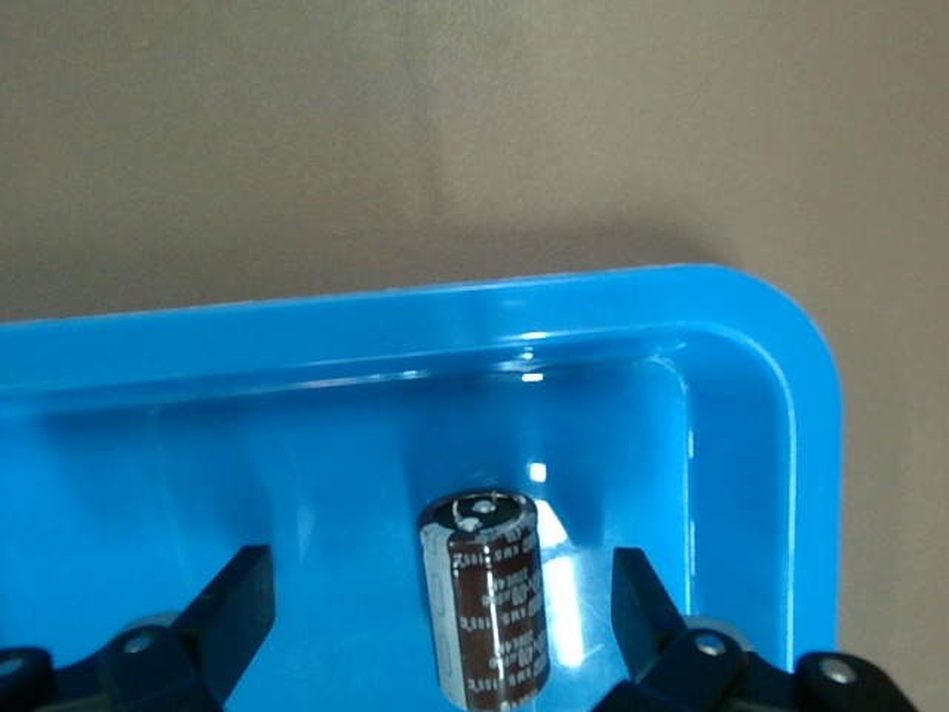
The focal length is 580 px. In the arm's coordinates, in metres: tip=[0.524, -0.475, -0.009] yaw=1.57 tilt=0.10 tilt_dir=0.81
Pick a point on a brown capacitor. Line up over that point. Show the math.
Brown capacitor: at (487, 592)
Spot straight below the gripper: (443, 579)
Offset right in the image ≈ 0.010 m
Offset up in the image ≈ 0.015 m (as if seen from straight overhead; perspective puts the point's pixel below the landing spot)
Image right, in the arm's axes = (cos(yaw), sin(yaw)) = (cos(1.57), sin(1.57)) = (0.001, 1.000)
Image up, in the arm's axes = (-sin(yaw), cos(yaw)) = (-1.000, 0.001)
Move = offset right × image right + offset up × image up = 0.010 × (0.001, 1.000) + 0.015 × (-1.000, 0.001) = (-0.015, 0.010) m
Target = tip + move = (0.524, -0.475) + (-0.015, 0.010) = (0.509, -0.465) m
Length of the move = √((-0.015)² + 0.010²) = 0.018 m
Lined up to begin with (within 0.02 m)? 0.018 < 0.02, so yes
